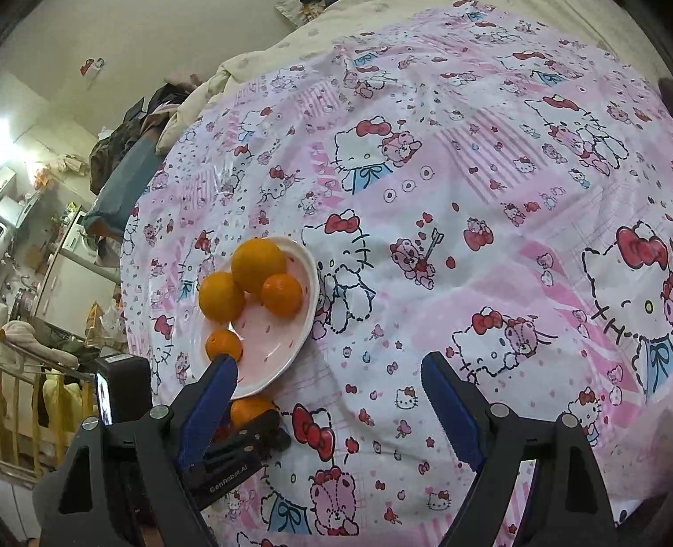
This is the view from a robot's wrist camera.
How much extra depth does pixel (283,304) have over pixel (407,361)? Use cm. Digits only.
6.6
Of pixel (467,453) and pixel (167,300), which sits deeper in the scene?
pixel (167,300)
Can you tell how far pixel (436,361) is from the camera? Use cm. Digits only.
10.4
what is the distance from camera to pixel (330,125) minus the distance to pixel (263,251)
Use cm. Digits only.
10.9
